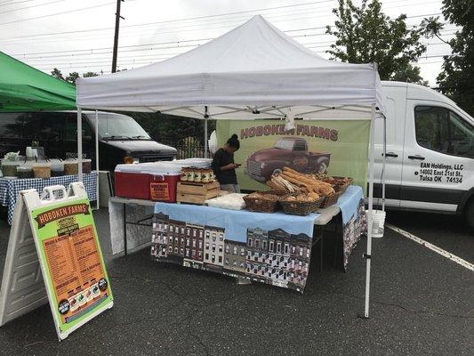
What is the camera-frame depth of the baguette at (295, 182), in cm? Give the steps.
Edge pixels: (281, 175), (312, 188)
True size across the line of sight ≈ 37.9 cm
Apparent size = √((312 − 281)² + (188 − 175)²) = 34 px
Focal length ≈ 390 px
Depth = focal length × true size ÷ apparent size = 390 × 37.9 ÷ 34 = 434.7 cm
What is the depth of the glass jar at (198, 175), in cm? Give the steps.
Edge pixels: (198, 168), (197, 182)
True size across the line of sight ≈ 15.2 cm
Apparent size = √((198 − 197)² + (182 − 168)²) = 14 px
Depth = focal length × true size ÷ apparent size = 390 × 15.2 ÷ 14 = 423.4 cm
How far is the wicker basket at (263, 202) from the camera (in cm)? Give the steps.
Edge pixels: (243, 200), (279, 202)
True size across the line of sight ≈ 36.4 cm
Apparent size = √((279 − 243)² + (202 − 200)²) = 36 px
Depth = focal length × true size ÷ apparent size = 390 × 36.4 ÷ 36 = 394.3 cm
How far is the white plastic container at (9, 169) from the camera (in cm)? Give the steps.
Edge pixels: (0, 165), (18, 165)
True size across the line of sight ≈ 29.7 cm
Apparent size = 18 − 0 = 18 px
Depth = focal length × true size ÷ apparent size = 390 × 29.7 ÷ 18 = 643.5 cm
